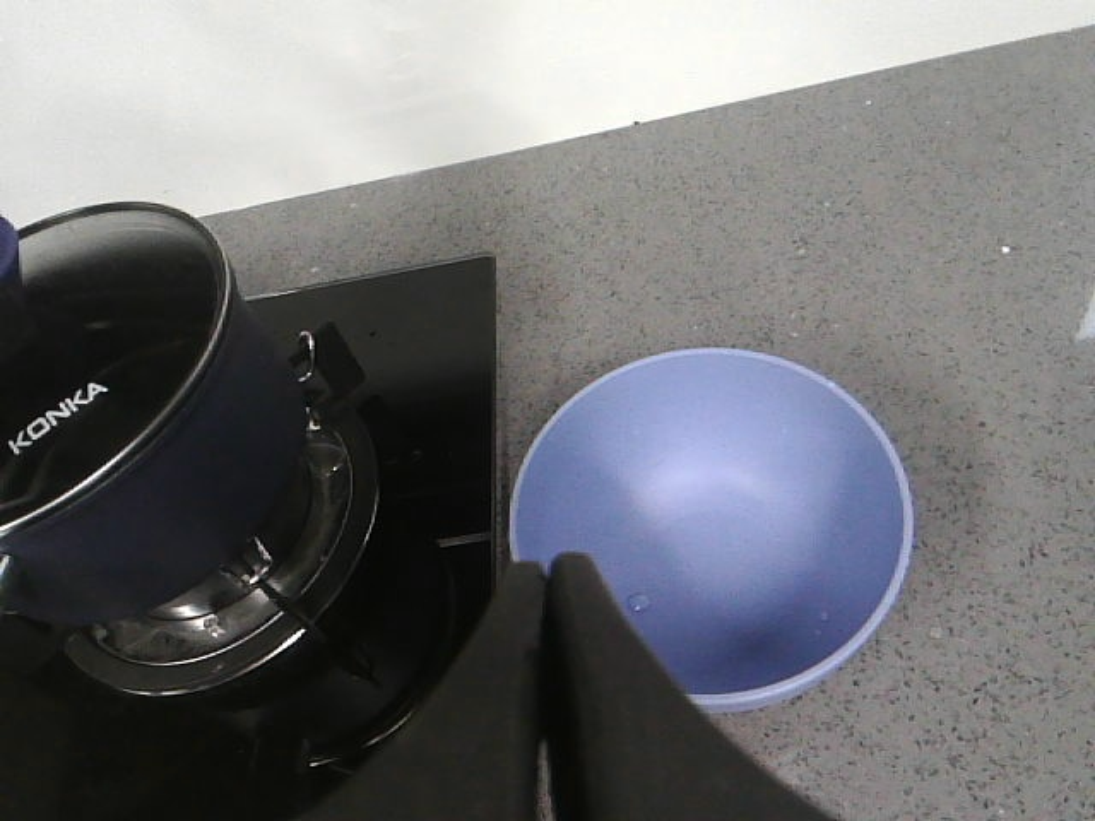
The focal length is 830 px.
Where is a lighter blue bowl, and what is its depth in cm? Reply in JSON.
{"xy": [731, 491], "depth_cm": 39.0}
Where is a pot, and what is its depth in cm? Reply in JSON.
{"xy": [154, 418], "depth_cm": 29.5}
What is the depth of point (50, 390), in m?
0.313
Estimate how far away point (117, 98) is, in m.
0.537
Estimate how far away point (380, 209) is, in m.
0.582
